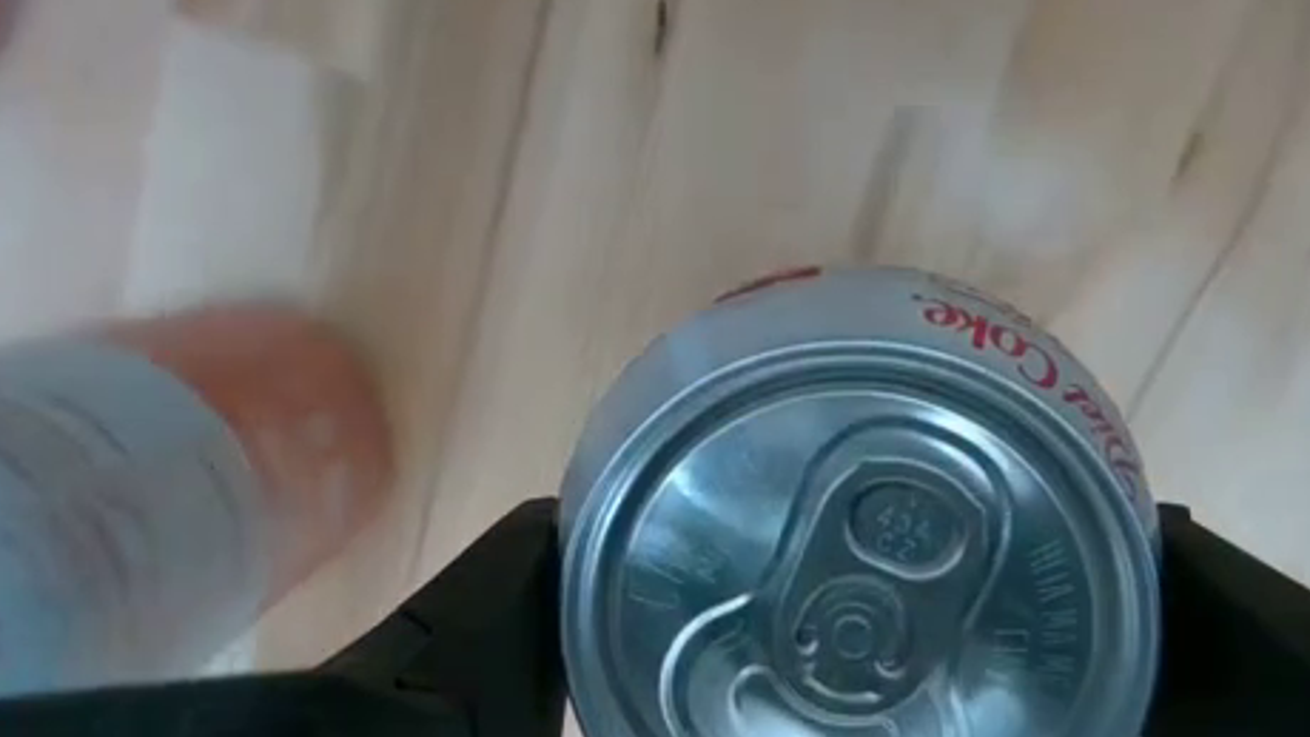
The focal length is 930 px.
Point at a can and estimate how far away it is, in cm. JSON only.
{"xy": [861, 618], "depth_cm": 8.7}
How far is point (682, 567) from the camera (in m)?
0.09
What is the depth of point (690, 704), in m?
0.09
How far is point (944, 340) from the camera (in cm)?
8.5
